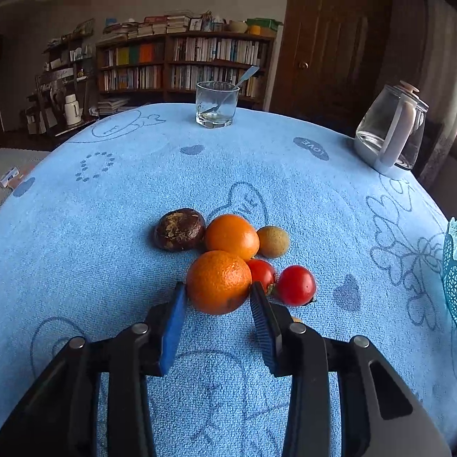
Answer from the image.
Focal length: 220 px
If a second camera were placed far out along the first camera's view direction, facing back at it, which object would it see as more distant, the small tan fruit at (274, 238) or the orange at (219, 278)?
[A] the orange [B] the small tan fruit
A

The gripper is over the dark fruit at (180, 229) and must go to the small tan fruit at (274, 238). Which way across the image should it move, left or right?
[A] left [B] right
B

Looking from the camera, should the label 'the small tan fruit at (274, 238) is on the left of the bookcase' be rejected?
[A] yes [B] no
A

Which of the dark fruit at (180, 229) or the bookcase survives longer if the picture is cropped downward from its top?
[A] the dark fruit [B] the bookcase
A

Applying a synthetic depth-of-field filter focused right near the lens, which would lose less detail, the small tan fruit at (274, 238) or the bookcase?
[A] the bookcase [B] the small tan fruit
B

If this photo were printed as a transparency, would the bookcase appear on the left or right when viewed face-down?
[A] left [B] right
B

